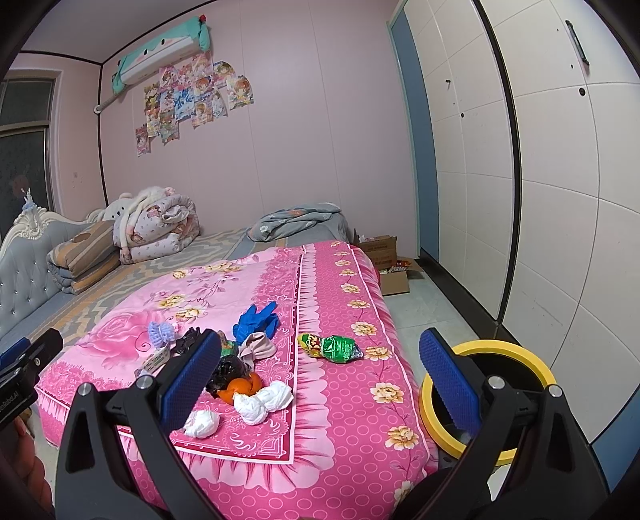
**camera to the point at x=469, y=81 distance pls
Answer in centimeters. Digits only.**
72.5

**Tell me how far into the scene the green wrapper sits, measured from the camera. Answer in centimeters. Digits only.**
38.1

**What's the range from the camera to the yellow-rimmed bin? Answer in centimeters. Digits only.**
37.2

**What's the front-to-back distance from the point at x=211, y=295 to the point at x=282, y=74, relative to the camera? Answer in centimeters. Digits only.**
78.1

